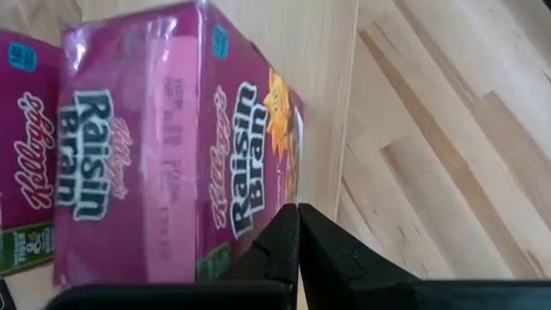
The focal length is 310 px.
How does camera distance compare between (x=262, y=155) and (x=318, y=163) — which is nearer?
(x=262, y=155)

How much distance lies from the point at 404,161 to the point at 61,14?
47.6 cm

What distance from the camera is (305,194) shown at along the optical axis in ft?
0.604

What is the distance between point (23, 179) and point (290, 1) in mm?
163

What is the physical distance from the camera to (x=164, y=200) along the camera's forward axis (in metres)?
0.070

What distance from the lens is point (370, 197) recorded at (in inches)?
12.41

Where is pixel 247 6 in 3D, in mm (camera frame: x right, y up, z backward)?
(-18, 92, -197)

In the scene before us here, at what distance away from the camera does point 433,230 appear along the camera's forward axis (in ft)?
0.987

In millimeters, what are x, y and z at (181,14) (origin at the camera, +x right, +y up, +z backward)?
(-22, 32, -73)

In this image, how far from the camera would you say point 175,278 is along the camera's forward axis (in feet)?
0.231

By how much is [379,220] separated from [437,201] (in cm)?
5.6

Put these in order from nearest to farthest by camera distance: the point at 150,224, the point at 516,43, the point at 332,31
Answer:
1. the point at 150,224
2. the point at 332,31
3. the point at 516,43

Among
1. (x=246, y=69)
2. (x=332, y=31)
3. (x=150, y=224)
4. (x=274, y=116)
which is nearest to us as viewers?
(x=150, y=224)

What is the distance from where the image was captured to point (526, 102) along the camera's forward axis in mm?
282

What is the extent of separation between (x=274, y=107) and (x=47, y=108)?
0.077 meters

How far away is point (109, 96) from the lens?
7.4 centimetres

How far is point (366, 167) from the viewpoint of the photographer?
31.7cm

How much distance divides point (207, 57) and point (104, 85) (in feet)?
0.085

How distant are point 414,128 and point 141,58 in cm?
28.6

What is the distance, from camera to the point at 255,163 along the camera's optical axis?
10.6 centimetres

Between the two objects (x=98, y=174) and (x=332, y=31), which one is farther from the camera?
(x=332, y=31)

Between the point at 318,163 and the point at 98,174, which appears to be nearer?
the point at 98,174

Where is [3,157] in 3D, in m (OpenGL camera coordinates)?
(-0.076, -0.001, -0.086)
